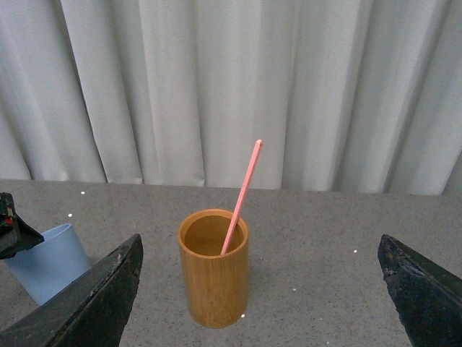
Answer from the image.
how far in front of the tool tip is the blue cup, along the approach
Answer in cm. A rough figure will do. Reply in plain English.
17 centimetres along the approach axis.
Exercise: find the lateral displacement from the fingertips to the blue cup. Answer in cm. A rough figure will do. Reply in plain English.
For the blue cup: 23 centimetres to the left.
